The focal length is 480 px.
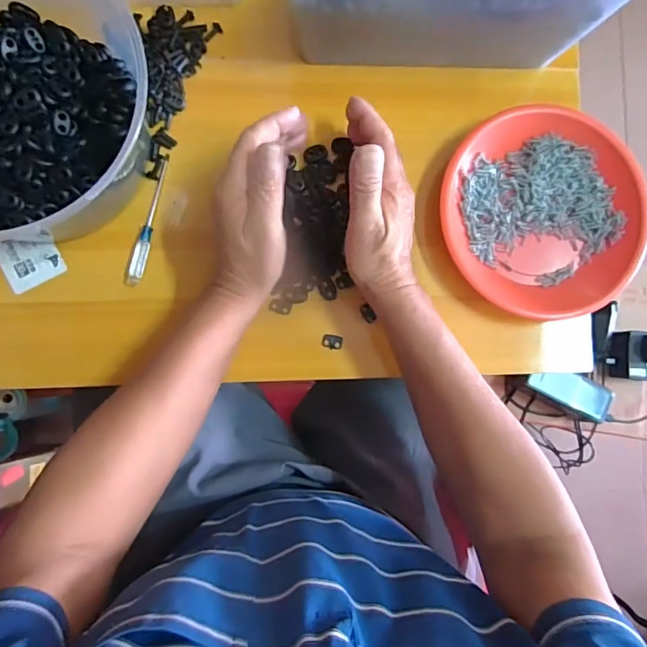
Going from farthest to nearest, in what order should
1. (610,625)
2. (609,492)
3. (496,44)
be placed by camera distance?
1. (609,492)
2. (496,44)
3. (610,625)

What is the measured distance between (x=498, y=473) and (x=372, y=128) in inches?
11.07

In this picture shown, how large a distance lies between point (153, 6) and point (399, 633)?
54.5 centimetres

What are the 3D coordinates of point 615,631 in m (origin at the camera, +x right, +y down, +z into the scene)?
(0.167, 0.176, 0.261)

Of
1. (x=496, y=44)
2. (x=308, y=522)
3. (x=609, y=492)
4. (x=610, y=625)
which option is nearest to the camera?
(x=610, y=625)

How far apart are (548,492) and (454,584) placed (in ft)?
0.316

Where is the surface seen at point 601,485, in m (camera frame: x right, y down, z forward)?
(0.594, 0.349, 0.991)

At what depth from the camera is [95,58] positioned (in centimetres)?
41.6

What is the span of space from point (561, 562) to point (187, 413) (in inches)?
11.37

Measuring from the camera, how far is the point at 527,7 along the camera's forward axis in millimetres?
388

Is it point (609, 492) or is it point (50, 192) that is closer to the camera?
point (50, 192)

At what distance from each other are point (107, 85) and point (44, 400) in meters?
0.478

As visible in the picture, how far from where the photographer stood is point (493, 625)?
0.293 meters

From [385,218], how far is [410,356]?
0.366ft

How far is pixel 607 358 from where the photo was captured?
2.339 feet

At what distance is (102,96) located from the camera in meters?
0.411

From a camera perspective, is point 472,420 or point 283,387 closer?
point 472,420

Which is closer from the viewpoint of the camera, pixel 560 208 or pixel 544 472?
pixel 544 472

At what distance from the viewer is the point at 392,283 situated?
376 millimetres

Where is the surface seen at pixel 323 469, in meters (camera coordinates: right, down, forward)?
(0.001, 0.152, 0.489)

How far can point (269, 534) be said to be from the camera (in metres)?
0.367

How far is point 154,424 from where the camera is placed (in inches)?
13.91

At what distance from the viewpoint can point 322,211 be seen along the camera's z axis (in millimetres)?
443
